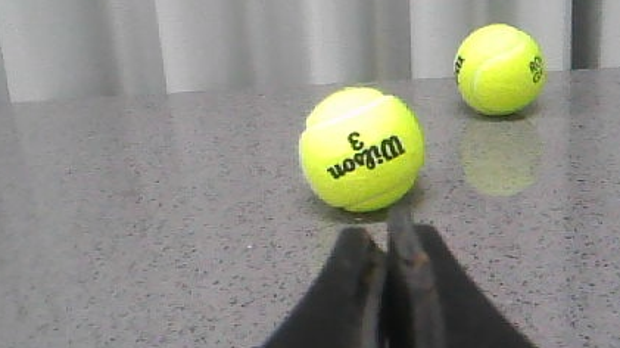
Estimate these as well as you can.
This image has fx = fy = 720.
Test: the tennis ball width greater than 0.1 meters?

no

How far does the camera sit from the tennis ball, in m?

It's 0.368 meters away.

